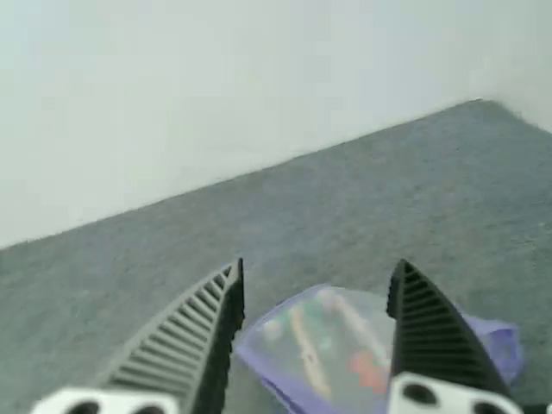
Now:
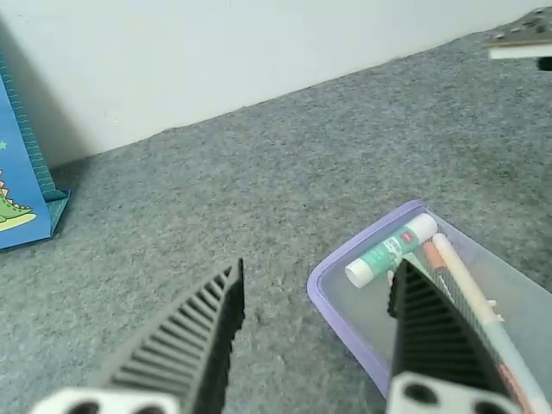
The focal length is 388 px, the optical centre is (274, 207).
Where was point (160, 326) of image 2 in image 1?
on the gripper
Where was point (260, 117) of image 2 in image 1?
[118, 231]
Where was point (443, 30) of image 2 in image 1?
[284, 149]
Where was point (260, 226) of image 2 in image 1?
hidden
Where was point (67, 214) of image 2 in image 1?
out of view
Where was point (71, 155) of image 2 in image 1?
out of view
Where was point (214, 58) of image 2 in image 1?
[65, 176]
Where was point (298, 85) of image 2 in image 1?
[157, 196]
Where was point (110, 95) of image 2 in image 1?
out of view
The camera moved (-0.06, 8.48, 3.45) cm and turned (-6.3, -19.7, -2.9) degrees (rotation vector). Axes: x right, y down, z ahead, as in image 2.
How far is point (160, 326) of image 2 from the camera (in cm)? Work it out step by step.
Match in image 1: it moves with the camera, so can't triangulate
Estimated depth ~ 9.5 cm
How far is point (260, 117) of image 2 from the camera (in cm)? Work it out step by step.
Match in image 1: (118, 231)
Lens distortion: small
Corrected for the turn = (118, 231) rotated by (6.3, 19.7, 2.9) degrees = (259, 184)
Parallax in y = 184 - 117 = 67 px
Pixels from centre = 184 - 207 = -23 px
Depth = (focal length * move down - pixels from centre * move ahead) / parallax = (388 * 8.48 - (-23) * 3.45) / 67 = (3290.24 - (-79.35)) / 67 = 3369.59 / 67 = 50.3 cm
